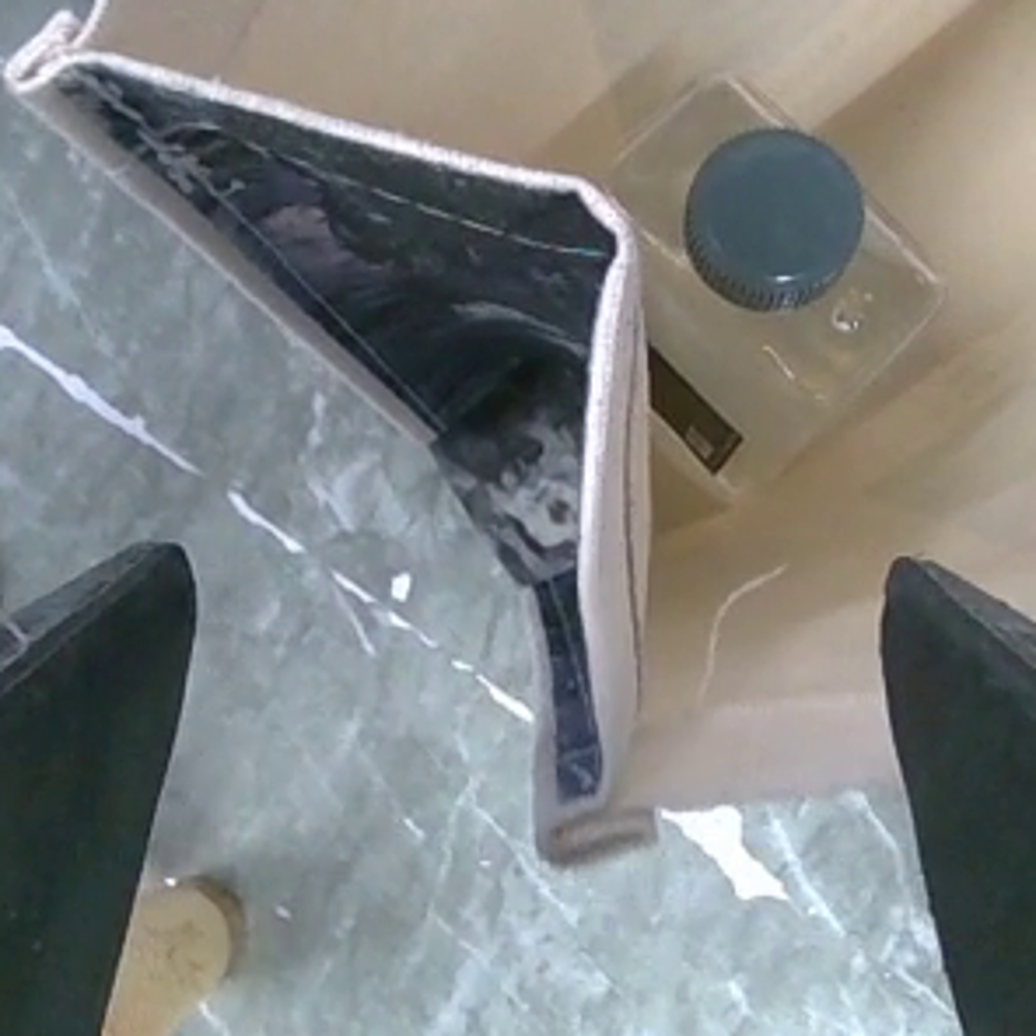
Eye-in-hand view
width check, the grey cap vs 1.4 centimeters: is it wider
Answer in JSON.
=> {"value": true}
Please tell me the depth of the grey cap as seen from the camera. Give it in cm. Answer in JSON.
=> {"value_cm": 27.1}
